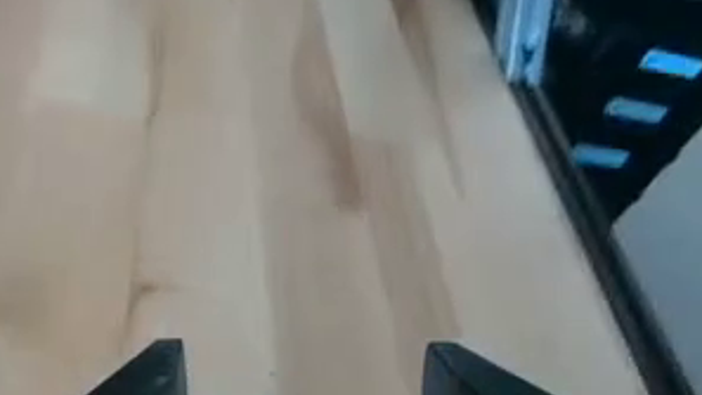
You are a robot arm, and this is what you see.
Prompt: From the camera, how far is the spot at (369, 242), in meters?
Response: 0.291m

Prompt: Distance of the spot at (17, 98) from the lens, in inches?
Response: 10.9in

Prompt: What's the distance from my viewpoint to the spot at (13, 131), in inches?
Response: 10.4in

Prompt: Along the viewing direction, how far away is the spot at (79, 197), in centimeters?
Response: 25.4cm

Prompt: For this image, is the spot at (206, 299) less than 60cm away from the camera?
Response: yes

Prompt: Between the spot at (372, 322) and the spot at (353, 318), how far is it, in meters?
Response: 0.007m

